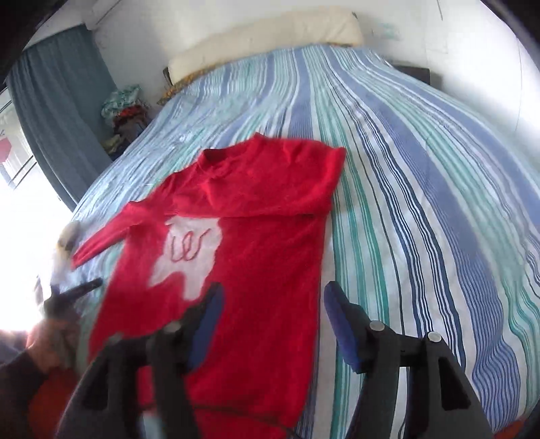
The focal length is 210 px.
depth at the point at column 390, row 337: 64 mm.
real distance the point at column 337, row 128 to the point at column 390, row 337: 445 mm.
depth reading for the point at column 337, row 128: 406 mm.
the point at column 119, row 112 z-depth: 1423 mm.
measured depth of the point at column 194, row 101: 1156 mm.
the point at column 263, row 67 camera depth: 1039 mm.
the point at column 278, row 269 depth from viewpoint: 236 mm.
